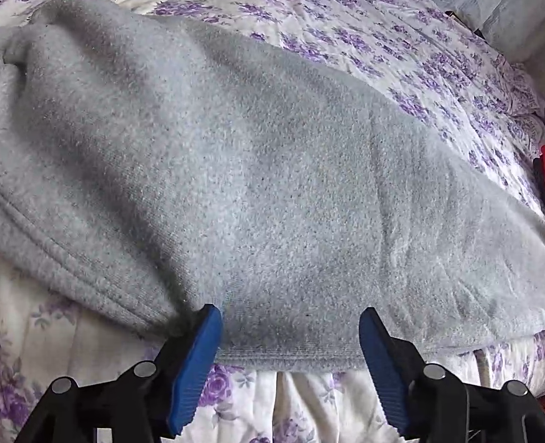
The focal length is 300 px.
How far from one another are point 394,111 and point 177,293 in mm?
188

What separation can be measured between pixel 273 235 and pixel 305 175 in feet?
0.130

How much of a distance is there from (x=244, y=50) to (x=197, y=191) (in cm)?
11.0

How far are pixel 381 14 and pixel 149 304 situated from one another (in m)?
0.781

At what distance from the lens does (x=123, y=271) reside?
0.327 ft

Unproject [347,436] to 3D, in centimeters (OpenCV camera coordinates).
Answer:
(3.9, 11.6, 12.7)

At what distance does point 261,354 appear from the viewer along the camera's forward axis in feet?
0.393

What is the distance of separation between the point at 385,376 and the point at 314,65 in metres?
0.192

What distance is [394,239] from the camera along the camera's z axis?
16.6 cm

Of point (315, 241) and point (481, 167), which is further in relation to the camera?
point (481, 167)

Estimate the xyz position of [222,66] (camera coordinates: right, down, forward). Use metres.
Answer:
(-0.031, -0.093, 0.160)

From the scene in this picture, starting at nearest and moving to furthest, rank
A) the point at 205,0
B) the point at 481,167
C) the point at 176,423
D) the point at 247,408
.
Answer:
the point at 176,423 < the point at 247,408 < the point at 205,0 < the point at 481,167

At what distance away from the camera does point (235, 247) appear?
0.131m

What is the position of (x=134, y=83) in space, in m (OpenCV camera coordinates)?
(-0.061, -0.061, 0.111)

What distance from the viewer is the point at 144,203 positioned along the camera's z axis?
104 millimetres

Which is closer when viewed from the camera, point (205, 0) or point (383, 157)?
point (383, 157)

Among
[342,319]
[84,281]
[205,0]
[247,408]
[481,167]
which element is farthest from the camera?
[481,167]

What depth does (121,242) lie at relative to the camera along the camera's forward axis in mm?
103

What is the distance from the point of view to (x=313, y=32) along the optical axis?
362 millimetres

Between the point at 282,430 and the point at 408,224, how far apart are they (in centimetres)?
13.9

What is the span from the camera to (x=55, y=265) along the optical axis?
8.9cm

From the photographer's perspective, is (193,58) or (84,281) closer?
(84,281)

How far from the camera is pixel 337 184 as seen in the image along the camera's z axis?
0.536ft
